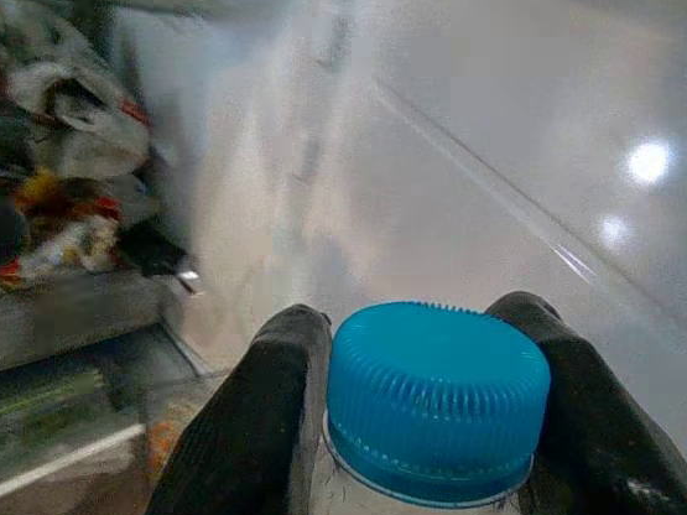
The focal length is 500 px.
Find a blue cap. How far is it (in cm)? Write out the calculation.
Location: (436, 395)
Edges: (327, 390), (543, 421)
Size in pixels = sqrt((543 - 327)^2 + (421 - 390)^2) = 218 px
Physical size: about 2.9 cm
Distance = focal length * physical size / size in pixels = 500 * 2.9 / 218 = 6.7 cm
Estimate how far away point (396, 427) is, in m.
0.062
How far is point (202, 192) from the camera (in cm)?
47.7
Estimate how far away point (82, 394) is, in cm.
52.6
